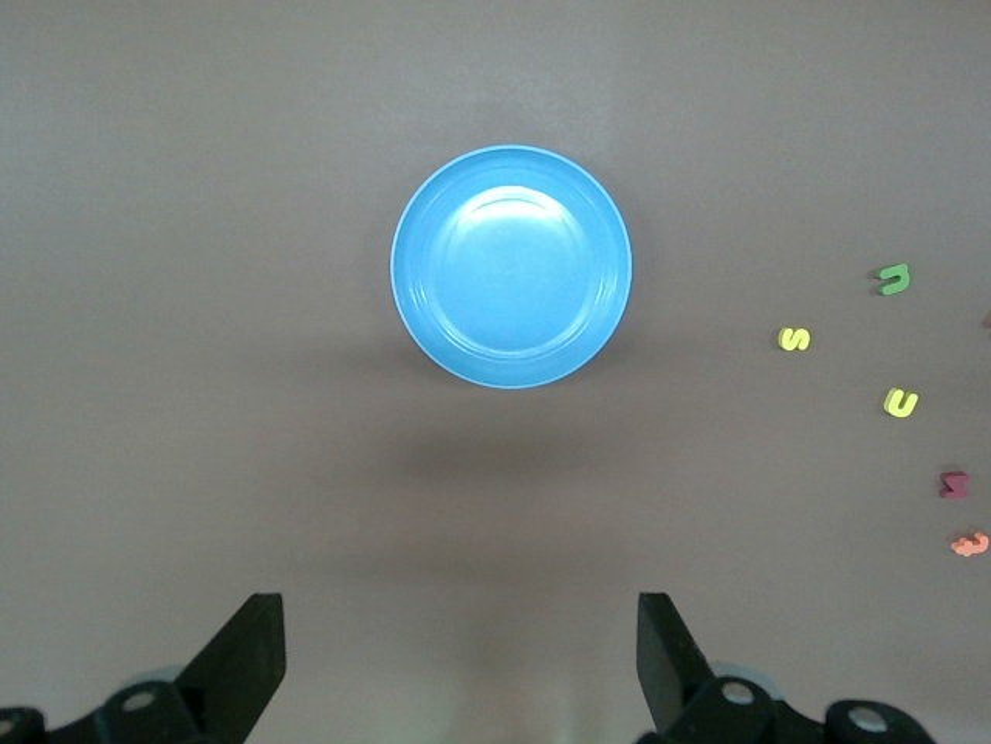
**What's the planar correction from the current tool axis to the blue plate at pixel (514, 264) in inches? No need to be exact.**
Right by 1 inch, up by 5 inches.

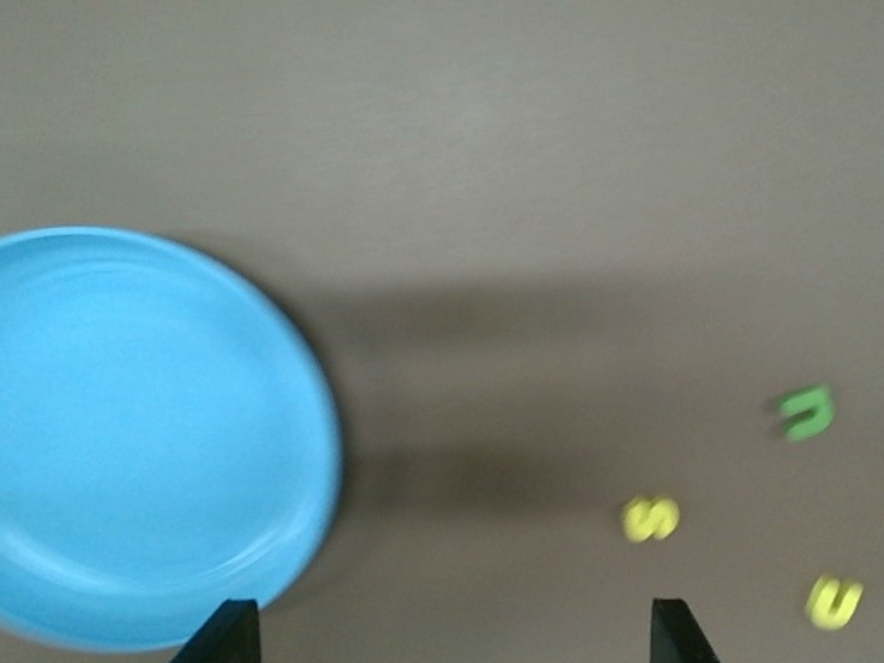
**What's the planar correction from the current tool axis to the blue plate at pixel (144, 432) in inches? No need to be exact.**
Left by 6 inches, up by 1 inch.

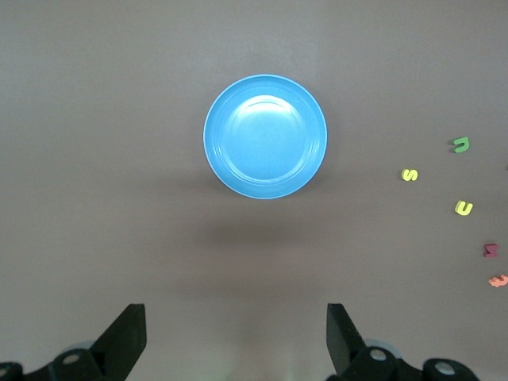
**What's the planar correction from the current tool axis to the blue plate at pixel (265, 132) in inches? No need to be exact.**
Right by 1 inch, up by 5 inches.

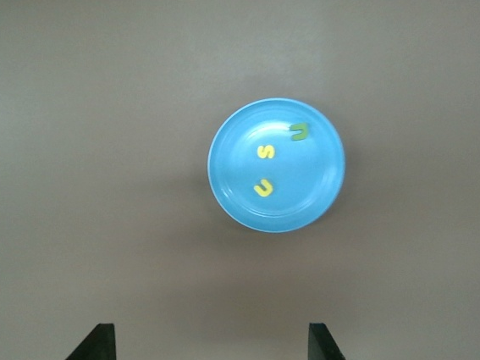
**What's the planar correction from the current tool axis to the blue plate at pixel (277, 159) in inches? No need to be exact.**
Right by 3 inches, up by 4 inches.

